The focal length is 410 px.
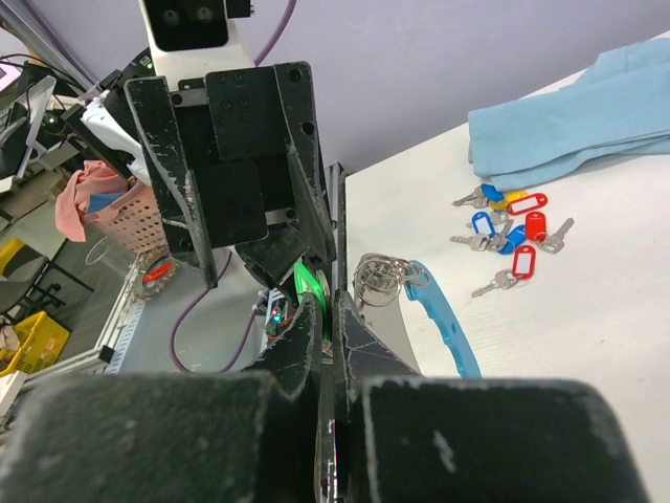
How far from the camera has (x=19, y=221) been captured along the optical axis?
4.053 metres

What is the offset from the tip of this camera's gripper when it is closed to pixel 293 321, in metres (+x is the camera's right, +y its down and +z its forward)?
(-0.009, 0.002, -0.038)

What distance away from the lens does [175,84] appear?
223mm

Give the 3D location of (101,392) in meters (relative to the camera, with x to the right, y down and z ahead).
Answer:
(-0.019, 0.012, 0.033)

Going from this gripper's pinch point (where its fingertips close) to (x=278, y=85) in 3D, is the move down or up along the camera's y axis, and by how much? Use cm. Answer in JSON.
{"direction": "up", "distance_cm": 10.8}

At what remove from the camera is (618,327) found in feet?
1.230

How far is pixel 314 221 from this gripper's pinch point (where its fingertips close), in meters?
0.057

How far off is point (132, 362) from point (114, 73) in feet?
1.994

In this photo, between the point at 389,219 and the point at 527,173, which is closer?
the point at 527,173

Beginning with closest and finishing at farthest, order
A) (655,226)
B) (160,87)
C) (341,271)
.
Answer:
(160,87) → (655,226) → (341,271)

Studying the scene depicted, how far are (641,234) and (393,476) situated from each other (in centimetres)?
49.9

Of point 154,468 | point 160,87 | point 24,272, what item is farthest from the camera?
point 24,272

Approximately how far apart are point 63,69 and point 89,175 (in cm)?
27.6

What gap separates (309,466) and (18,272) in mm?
3666

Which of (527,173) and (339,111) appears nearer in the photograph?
(527,173)

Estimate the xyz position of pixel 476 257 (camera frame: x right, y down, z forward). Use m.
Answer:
(0.176, 0.005, 0.506)

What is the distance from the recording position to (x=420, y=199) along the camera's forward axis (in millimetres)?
625

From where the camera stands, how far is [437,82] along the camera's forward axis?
27.41 inches

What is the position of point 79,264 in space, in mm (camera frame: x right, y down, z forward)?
(-2302, 106, 3648)

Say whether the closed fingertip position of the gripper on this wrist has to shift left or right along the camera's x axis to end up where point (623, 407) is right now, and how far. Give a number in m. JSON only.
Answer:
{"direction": "right", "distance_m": 0.242}

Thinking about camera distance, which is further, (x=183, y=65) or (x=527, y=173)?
(x=527, y=173)

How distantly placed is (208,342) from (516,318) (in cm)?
47.0

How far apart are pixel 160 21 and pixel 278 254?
331 mm

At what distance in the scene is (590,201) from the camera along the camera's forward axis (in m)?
0.470

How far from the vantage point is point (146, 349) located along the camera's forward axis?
2.455 feet

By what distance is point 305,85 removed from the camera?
0.739 ft

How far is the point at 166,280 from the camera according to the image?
0.860 m
